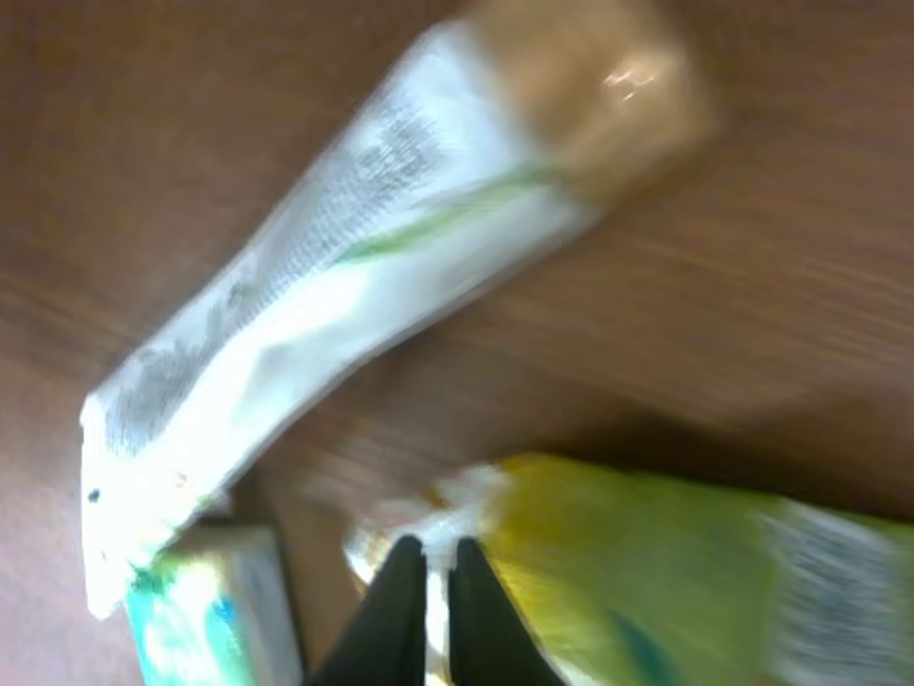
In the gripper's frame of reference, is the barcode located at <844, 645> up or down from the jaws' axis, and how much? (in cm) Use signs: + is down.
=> 3.5
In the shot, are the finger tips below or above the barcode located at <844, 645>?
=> above
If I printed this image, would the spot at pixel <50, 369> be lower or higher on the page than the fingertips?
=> higher
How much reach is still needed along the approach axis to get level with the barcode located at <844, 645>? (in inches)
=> 0.6
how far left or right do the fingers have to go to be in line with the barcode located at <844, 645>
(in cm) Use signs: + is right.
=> 8.2
